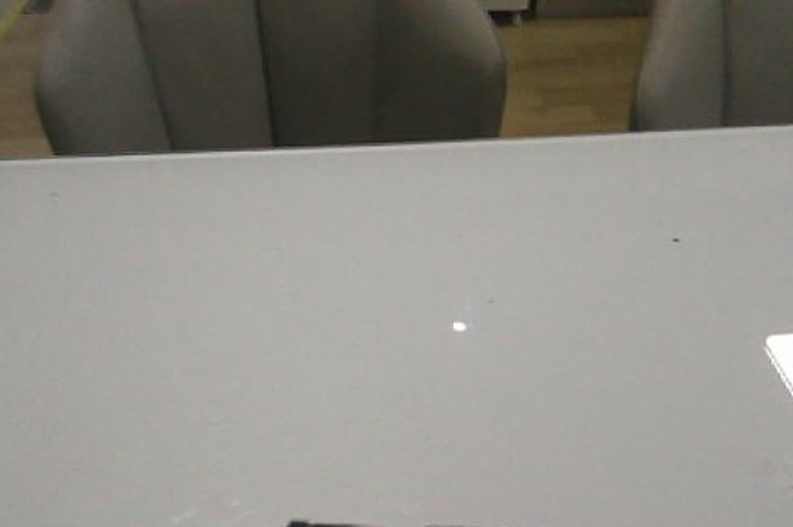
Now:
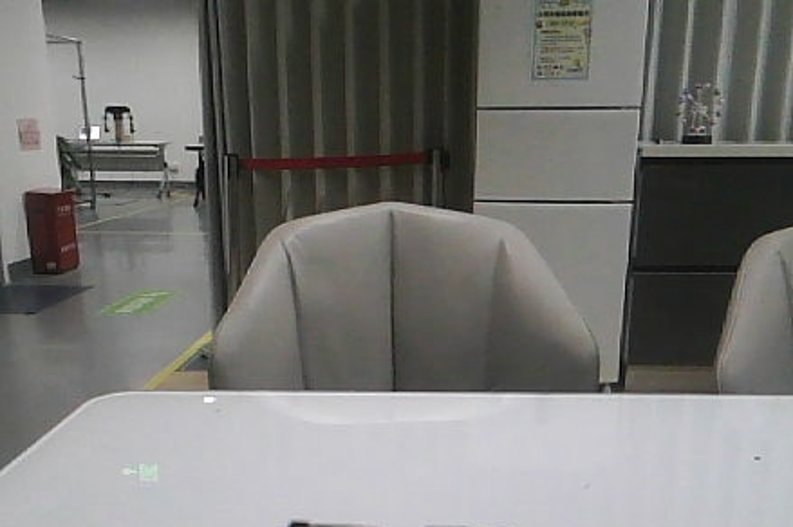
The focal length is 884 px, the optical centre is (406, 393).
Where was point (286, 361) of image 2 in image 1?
[134, 90]
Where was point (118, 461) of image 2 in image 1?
out of view
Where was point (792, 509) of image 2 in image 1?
[710, 318]
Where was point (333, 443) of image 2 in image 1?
[200, 243]
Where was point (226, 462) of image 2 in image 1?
[74, 288]
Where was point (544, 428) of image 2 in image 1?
[444, 202]
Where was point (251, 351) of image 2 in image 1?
[88, 81]
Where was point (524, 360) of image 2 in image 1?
[420, 70]
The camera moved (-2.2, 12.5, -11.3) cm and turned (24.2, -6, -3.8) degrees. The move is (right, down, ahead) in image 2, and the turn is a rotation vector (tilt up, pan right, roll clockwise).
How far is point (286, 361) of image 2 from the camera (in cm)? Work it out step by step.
Match in image 1: (134, 90)
Lens distortion: small
Corrected for the turn = (134, 90) rotated by (-24.2, 6, 3.8) degrees = (252, 464)
Disparity in y = 464 - 361 = 103 px
Pixels from centre = 464 - 393 = 71 px
Depth = (focal length * move down - pixels from centre * move ahead) / disparity = (884 * 12.5 - 71 * (-11.3)) / 103 = (11050 - (-802.3)) / 103 = 11852.3 / 103 = 115.1 cm
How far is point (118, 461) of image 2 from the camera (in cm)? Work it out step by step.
Match in image 1: out of view, so can't triangulate
Estimated depth ≈ 75.0 cm
